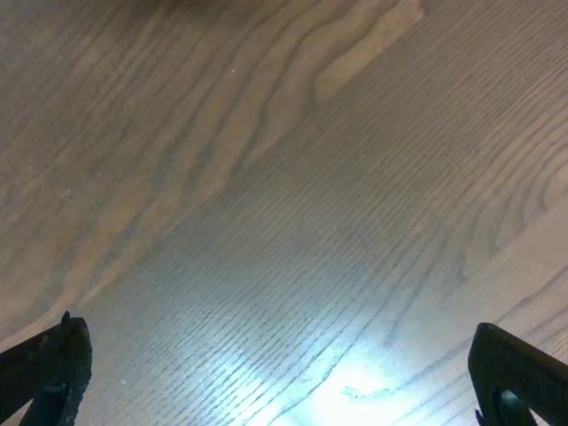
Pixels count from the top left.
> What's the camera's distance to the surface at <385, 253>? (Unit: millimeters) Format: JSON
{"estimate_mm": 290}
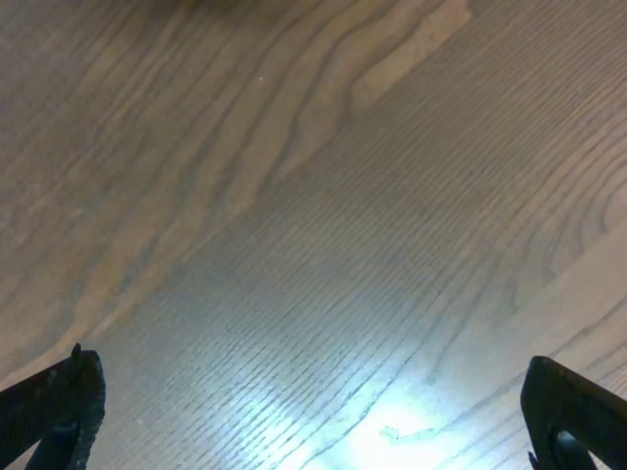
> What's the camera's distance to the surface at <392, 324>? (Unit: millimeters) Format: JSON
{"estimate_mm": 290}
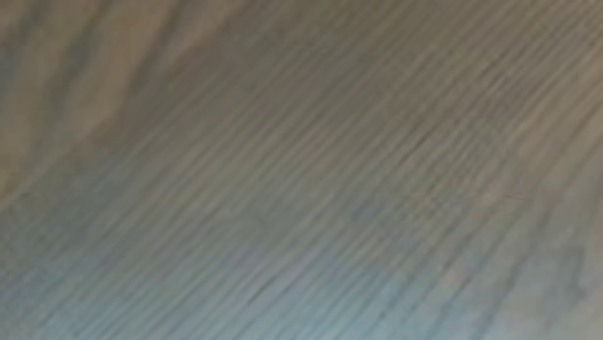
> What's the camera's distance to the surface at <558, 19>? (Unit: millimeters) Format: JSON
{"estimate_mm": 296}
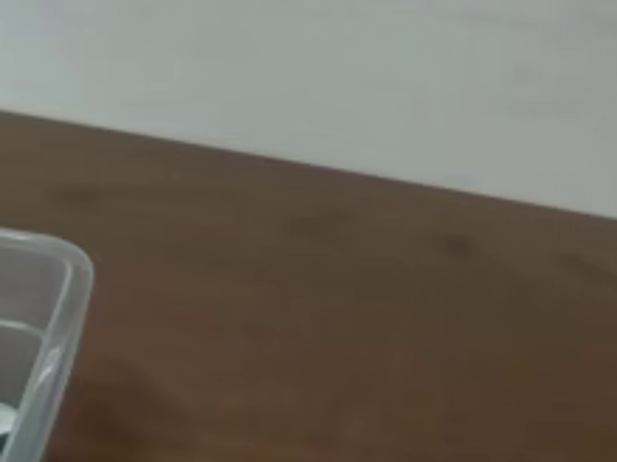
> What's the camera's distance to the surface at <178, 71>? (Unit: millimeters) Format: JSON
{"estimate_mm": 587}
